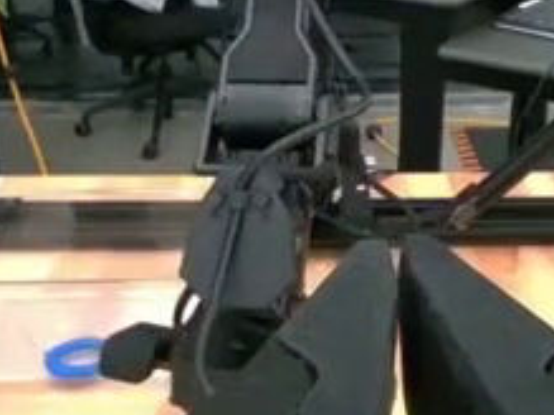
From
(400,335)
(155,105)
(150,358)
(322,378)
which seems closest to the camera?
(322,378)

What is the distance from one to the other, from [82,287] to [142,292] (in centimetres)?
6.1

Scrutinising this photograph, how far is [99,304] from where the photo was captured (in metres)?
0.771

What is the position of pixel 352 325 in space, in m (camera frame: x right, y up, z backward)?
(0.007, -0.011, -0.078)

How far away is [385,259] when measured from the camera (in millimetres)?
97

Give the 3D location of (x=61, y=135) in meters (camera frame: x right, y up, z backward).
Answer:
(-0.824, 0.282, -3.191)

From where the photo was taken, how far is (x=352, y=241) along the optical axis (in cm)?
81.5

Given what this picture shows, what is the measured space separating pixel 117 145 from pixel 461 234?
7.830 ft

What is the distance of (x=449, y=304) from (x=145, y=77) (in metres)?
3.485

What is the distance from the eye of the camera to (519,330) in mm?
76

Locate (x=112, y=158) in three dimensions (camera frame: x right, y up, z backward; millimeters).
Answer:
(-588, 181, -2981)

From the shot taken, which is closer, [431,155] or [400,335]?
[400,335]

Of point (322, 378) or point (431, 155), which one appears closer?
point (322, 378)

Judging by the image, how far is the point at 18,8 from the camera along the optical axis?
136.30 inches

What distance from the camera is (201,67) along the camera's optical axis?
342.3 centimetres

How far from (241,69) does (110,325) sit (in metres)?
0.317

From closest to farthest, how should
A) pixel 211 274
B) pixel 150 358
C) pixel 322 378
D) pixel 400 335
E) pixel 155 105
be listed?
pixel 322 378
pixel 400 335
pixel 211 274
pixel 150 358
pixel 155 105

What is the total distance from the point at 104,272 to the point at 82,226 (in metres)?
0.087

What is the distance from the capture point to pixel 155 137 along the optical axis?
3.078 metres

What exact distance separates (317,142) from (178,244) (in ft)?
1.306

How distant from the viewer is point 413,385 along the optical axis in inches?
3.64

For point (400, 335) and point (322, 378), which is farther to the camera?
point (400, 335)

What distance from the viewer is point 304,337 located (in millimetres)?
76
